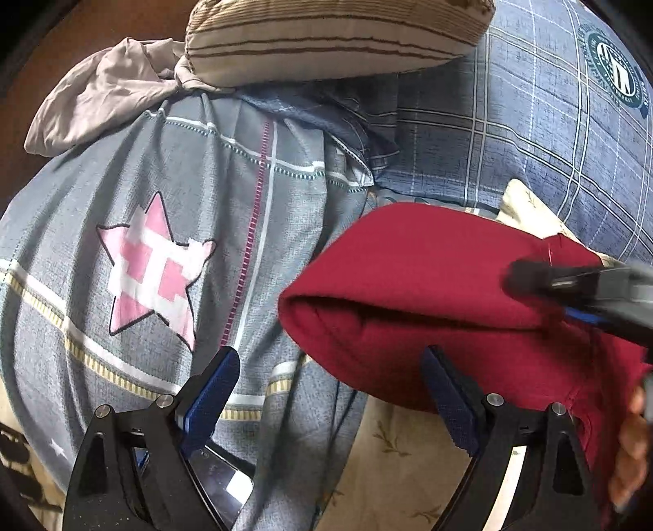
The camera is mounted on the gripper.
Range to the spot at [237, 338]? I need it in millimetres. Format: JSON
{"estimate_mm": 158}
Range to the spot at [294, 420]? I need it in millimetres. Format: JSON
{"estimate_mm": 121}
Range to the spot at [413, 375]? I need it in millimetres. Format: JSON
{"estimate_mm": 113}
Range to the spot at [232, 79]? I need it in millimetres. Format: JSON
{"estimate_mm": 184}
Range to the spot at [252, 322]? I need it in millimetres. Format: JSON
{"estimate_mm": 161}
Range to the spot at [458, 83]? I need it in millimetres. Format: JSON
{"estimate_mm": 206}
